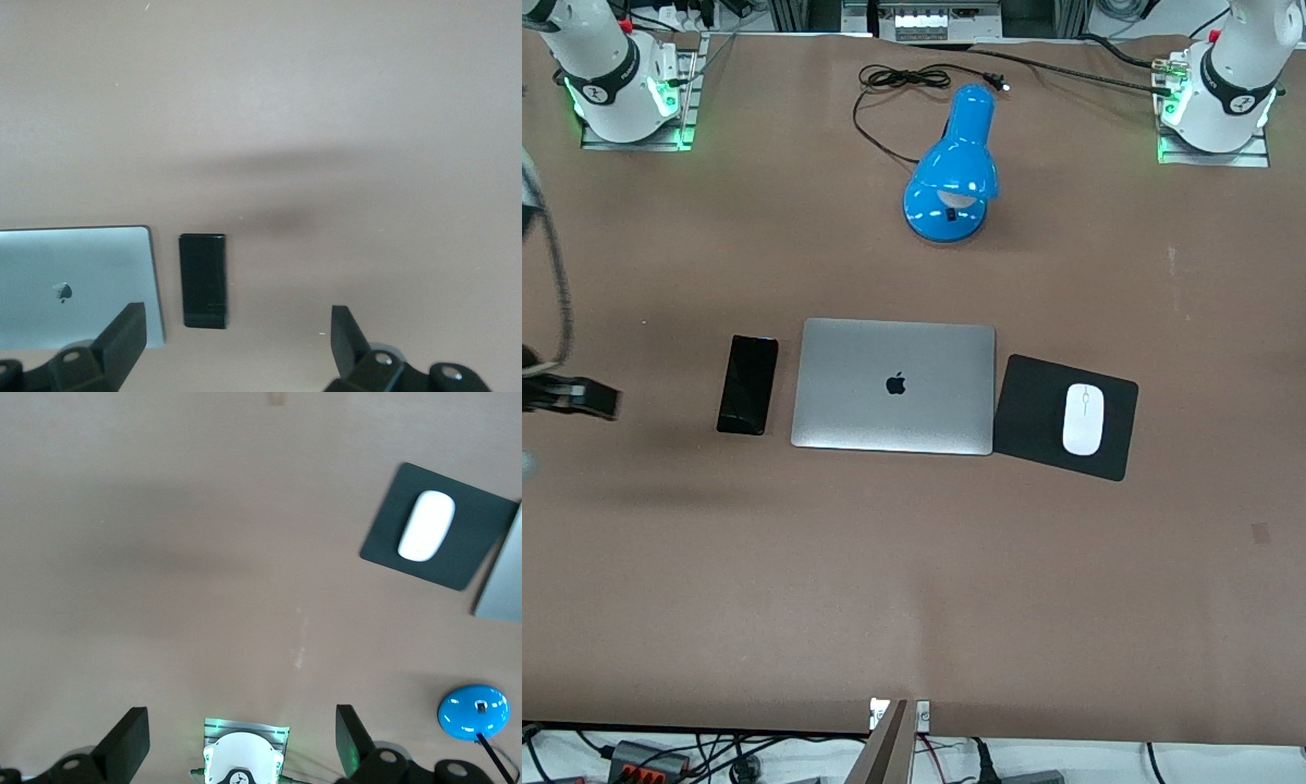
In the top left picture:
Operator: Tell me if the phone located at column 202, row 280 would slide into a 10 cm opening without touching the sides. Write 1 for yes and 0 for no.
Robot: 1
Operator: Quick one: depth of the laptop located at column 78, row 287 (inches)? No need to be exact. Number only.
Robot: 20
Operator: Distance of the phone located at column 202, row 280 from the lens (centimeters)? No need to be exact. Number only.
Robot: 50
